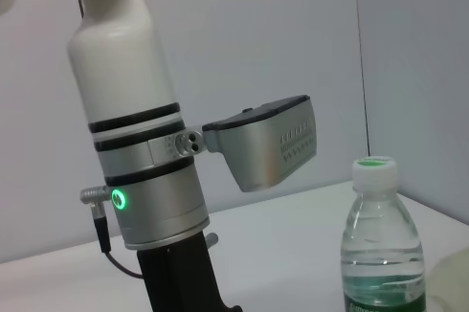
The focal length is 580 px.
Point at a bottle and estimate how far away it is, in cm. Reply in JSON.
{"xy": [382, 258], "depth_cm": 40.1}
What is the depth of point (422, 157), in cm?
80.9
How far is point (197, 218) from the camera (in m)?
0.36
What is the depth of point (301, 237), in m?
0.75
